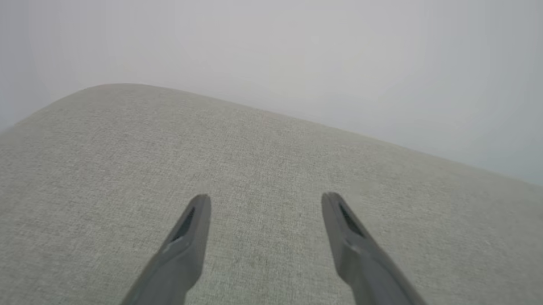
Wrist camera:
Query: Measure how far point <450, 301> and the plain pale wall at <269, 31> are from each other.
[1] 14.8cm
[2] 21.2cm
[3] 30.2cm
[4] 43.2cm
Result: 4
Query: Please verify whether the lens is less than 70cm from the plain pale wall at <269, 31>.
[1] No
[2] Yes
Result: 2
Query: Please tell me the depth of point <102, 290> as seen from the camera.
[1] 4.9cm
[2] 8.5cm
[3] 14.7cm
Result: 3
